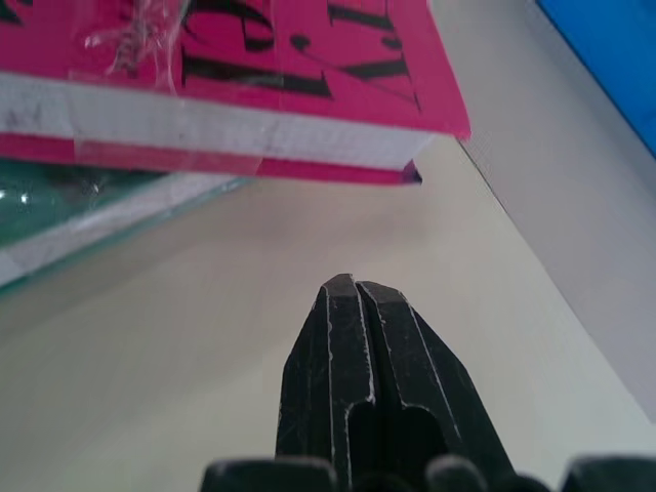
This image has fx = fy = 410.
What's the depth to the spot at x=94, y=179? 0.128 m
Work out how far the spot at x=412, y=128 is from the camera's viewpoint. 0.128 m
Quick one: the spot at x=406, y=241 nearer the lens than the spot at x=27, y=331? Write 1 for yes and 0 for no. 0
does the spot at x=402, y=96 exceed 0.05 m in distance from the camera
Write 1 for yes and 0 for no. 1
